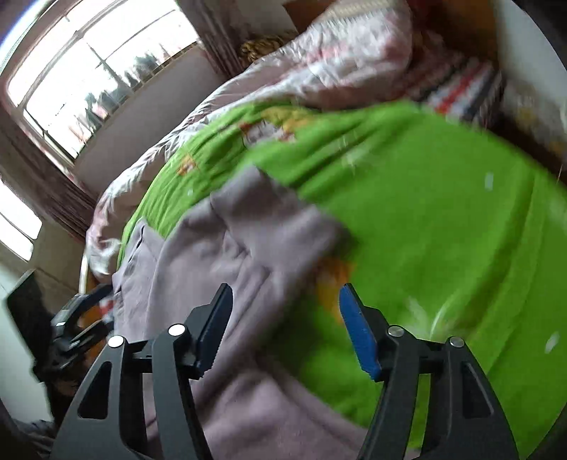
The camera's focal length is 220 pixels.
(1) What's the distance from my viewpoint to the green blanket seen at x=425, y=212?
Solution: Around 6 in.
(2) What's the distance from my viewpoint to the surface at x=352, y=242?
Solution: Around 6 in.
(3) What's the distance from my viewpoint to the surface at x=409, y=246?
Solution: Around 5 in.
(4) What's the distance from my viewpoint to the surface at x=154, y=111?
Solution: Around 55 in.
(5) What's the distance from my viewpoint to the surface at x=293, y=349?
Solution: Around 5 in.
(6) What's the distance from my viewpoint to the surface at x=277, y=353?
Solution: Around 5 in.
